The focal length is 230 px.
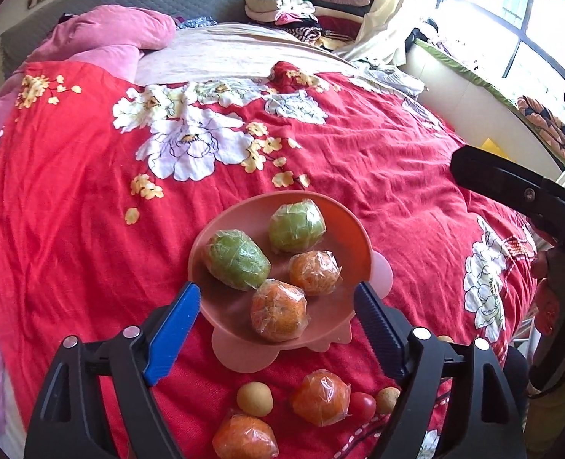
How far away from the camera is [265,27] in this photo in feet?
3.767

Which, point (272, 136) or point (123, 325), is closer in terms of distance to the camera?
point (123, 325)

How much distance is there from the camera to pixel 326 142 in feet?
0.948

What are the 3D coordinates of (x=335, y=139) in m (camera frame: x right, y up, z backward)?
(0.073, 0.123, -0.298)

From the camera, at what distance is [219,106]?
0.329 metres

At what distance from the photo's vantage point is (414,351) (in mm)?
63

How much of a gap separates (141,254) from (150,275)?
0.071 feet

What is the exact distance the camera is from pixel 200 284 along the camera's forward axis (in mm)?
168

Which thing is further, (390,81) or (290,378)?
(390,81)

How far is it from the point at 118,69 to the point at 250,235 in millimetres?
472

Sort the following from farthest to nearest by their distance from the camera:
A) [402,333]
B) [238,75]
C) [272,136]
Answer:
[238,75], [272,136], [402,333]

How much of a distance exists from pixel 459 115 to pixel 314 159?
1.680 m

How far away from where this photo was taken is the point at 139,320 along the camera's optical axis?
14.8 cm

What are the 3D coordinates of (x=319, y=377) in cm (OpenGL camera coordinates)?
(2.6, -10.0, -13.6)

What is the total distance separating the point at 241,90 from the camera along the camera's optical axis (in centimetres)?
38.5

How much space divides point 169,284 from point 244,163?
0.489ft

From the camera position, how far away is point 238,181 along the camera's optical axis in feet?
0.784

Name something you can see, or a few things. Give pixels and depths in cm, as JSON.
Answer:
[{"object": "cherry tomato", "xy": [362, 406], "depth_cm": 13.1}, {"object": "salmon-pink bowl", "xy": [356, 226], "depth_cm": 21.1}]
